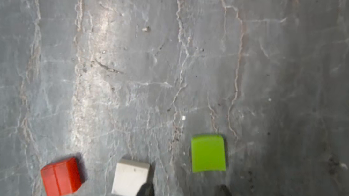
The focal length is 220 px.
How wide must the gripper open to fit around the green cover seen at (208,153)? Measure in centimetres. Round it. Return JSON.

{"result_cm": 2}

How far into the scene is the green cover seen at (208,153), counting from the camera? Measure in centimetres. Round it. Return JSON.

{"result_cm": 12}

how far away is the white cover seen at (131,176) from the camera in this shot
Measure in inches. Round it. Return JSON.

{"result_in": 5}

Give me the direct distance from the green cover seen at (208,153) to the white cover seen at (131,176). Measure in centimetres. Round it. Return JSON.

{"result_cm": 4}

